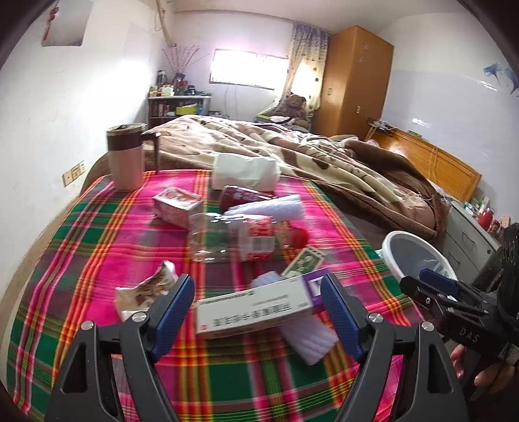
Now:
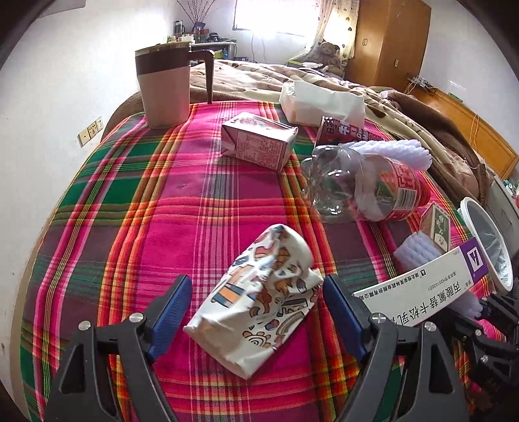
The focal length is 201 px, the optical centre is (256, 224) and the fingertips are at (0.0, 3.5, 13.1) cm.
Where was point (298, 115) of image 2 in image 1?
[216, 184]
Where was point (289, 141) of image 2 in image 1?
[192, 209]
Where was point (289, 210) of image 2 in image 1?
[185, 254]
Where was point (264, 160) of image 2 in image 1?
[177, 221]
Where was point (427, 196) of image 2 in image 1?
[306, 240]
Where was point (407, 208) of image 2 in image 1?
[265, 251]
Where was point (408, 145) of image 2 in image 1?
[284, 200]
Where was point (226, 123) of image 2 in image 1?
[156, 196]
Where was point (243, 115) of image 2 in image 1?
[169, 189]
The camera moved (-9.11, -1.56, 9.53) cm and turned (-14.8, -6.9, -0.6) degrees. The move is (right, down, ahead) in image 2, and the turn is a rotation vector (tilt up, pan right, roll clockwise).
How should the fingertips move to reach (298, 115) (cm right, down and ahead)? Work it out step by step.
Same point in image 1: (216, 184)
Lens distortion: too large to triangulate
Depth by eye ≈ 25.7 cm
Right of the camera ≈ 6.1 cm
Down from the camera ≈ -15.8 cm
Offset = (right, down, depth) - fingertips = (6.1, -15.8, 25.7) - (0.0, 3.5, 13.1) = (6.1, -19.3, 12.6) cm
Would closing now pinch that exact spot? no
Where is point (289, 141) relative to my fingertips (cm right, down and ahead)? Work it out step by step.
Same point in image 1: (192, 209)
Lens distortion: too large to triangulate
Depth by eye ≈ 17.7 cm
Right of the camera ≈ 3.2 cm
Down from the camera ≈ -7.8 cm
Offset = (right, down, depth) - fingertips = (3.2, -7.8, 17.7) - (0.0, 3.5, 13.1) = (3.2, -11.3, 4.6) cm
Would closing now pinch that exact spot? no
